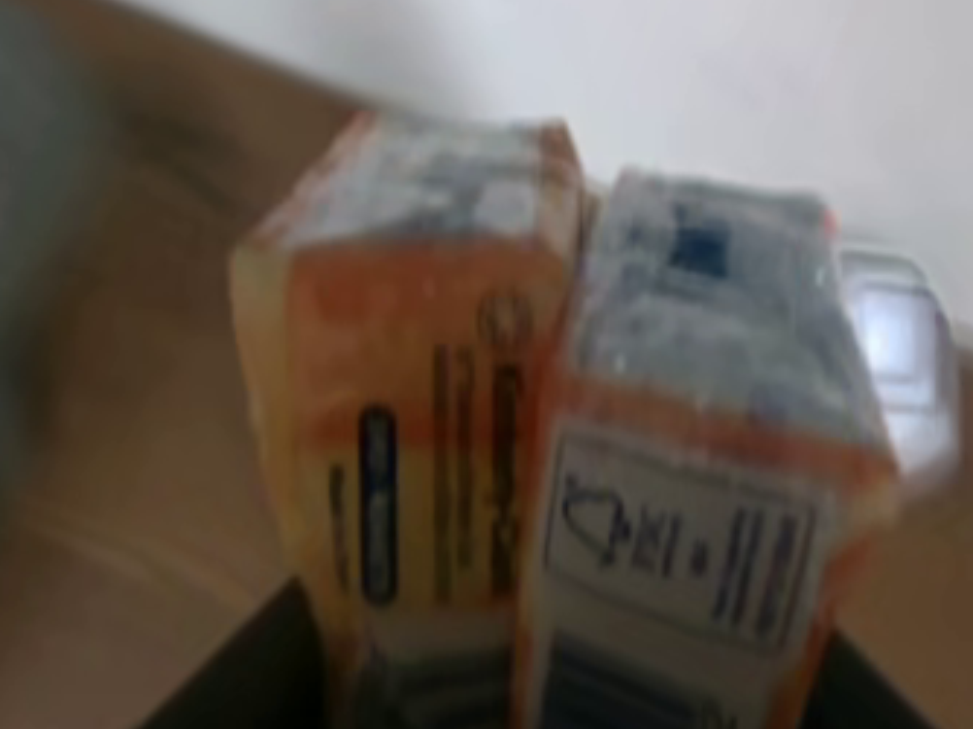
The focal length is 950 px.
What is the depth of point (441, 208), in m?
0.07
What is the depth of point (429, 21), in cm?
60.2
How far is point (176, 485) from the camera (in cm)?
52.8
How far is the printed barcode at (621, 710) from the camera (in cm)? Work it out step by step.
Actual span ≈ 1.2 cm
Endpoints: (543, 710), (715, 710)
Span in pixels = 715 − 543 = 172 px
Depth = focal length × actual span / span in pixels = 950 × 1.2 / 172 = 6.6 cm
